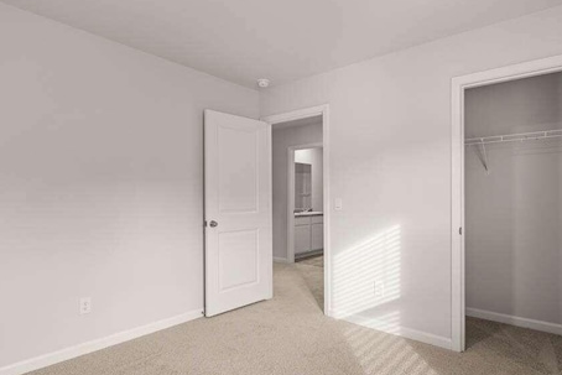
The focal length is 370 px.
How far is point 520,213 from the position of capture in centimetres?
324

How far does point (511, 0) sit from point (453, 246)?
1697 millimetres

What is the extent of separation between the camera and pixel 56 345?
8.62 ft

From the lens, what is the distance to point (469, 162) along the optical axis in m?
3.55

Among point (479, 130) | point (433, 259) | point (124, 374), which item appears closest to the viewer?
point (124, 374)

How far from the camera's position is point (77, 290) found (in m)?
2.74

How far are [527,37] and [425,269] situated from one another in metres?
1.81

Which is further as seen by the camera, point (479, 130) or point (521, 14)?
point (479, 130)

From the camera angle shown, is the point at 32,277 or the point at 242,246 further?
the point at 242,246

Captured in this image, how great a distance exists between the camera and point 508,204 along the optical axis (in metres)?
3.32

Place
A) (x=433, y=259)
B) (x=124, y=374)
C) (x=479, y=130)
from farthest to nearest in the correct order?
(x=479, y=130) → (x=433, y=259) → (x=124, y=374)

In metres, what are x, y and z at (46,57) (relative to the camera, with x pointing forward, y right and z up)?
(2.65, -1.62, 0.90)

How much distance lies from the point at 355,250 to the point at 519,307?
1549 millimetres

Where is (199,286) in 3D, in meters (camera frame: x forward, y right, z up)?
(3.58, -0.79, -0.97)

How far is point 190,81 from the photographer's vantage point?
11.8ft

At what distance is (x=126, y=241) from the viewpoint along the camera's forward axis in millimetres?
3043

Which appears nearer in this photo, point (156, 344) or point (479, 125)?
point (156, 344)

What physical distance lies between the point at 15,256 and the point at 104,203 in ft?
2.21

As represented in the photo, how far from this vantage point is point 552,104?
10.1 ft

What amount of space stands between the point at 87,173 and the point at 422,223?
2637 millimetres

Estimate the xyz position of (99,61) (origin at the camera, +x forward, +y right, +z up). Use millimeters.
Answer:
(2946, -1403, 975)

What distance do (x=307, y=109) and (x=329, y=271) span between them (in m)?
1.63

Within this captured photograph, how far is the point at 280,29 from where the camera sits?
276cm
